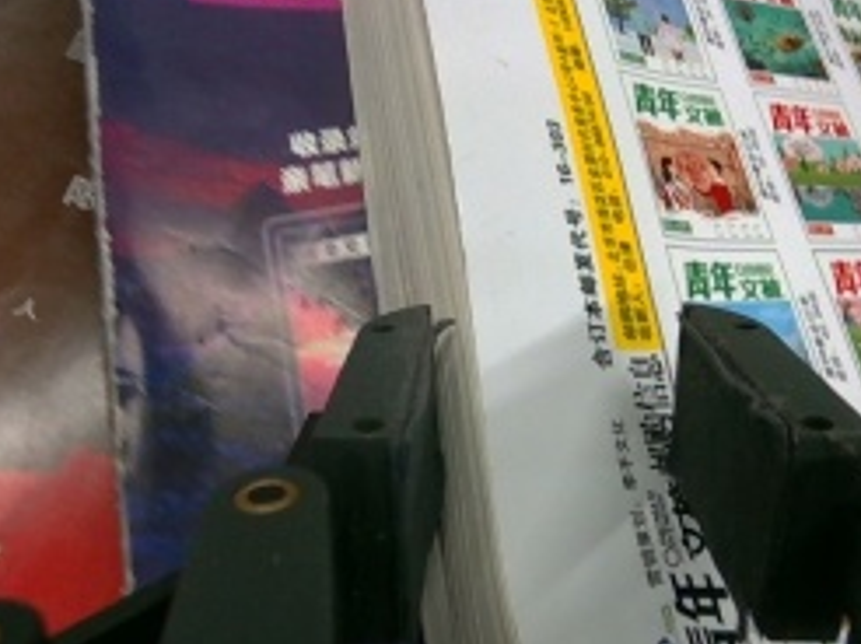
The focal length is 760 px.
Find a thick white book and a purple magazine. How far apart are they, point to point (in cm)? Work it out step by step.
Thick white book: at (680, 120), depth ≈ 13.5 cm
Purple magazine: at (225, 131), depth ≈ 12.2 cm
Gap across the image ≈ 7.7 cm
Depth gap = 13.5 - 12.2 = 1.3 cm
Total distance = √(gap across the image² + depth gap²) = √(7.7² + 1.3²) = 7.8 cm
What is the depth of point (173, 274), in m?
0.110
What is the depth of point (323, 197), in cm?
12.4
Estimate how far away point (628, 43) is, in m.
0.138
